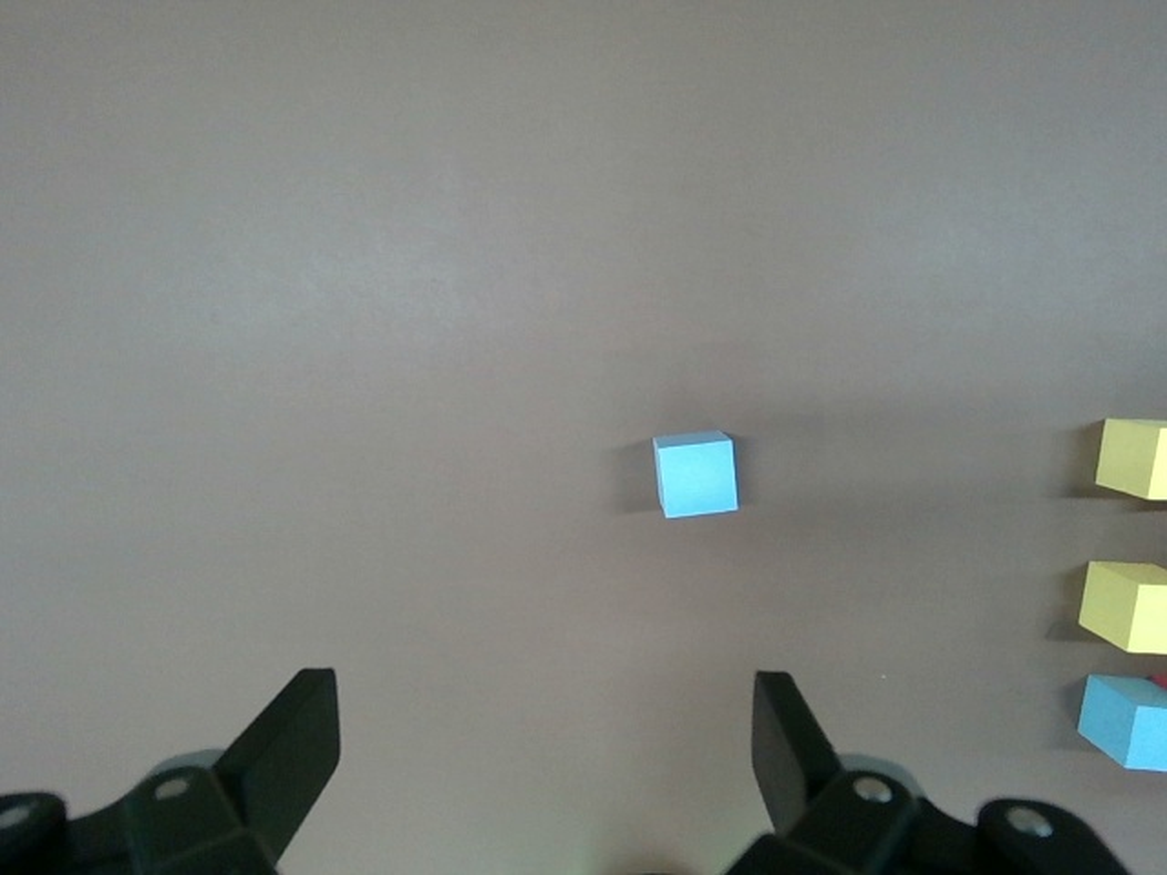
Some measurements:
An arrow drawn on the photo from the light blue block at (695, 463) to the yellow block at (1124, 602) points which way horizontally, right or left? right
In this photo, which way should my eyes move to go from the yellow block at (1124, 602) to the light blue block at (695, 463), right or left? left
Scanning upward from the bottom edge of the image, which of the light blue block at (695, 463) or the yellow block at (1124, 602) do you hit last? the light blue block
